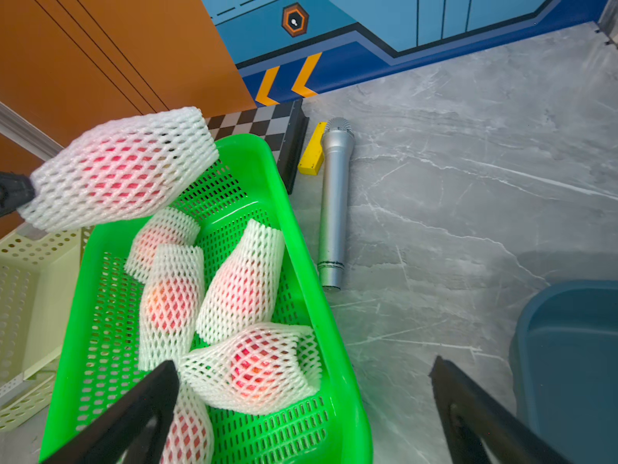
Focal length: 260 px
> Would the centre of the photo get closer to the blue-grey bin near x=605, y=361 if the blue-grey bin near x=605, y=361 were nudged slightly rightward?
no
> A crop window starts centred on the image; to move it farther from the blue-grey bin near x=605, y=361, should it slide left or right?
left
